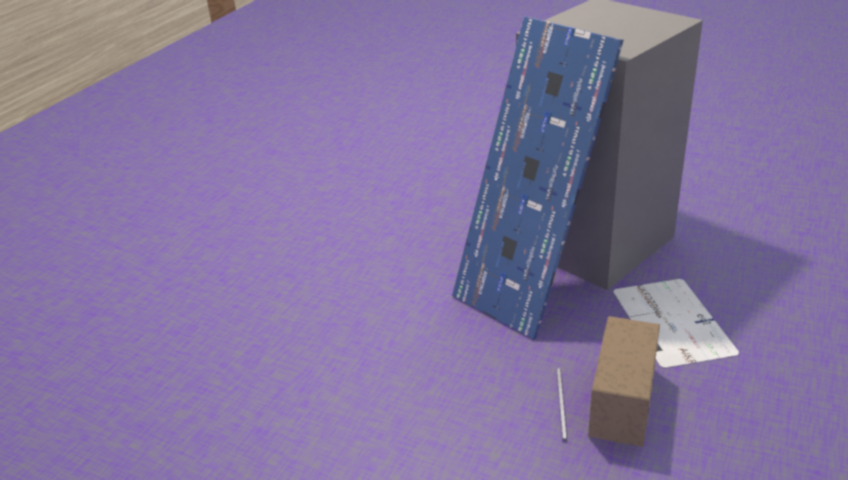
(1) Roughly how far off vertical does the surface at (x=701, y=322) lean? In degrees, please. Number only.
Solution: 90
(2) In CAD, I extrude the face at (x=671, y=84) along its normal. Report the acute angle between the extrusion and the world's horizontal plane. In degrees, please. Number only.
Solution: 0
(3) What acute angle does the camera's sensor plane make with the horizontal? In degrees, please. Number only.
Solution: 57
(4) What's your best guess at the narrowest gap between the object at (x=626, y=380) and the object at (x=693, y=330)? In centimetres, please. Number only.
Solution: 0.6
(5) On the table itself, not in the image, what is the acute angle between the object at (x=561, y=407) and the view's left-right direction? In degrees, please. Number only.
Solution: 86
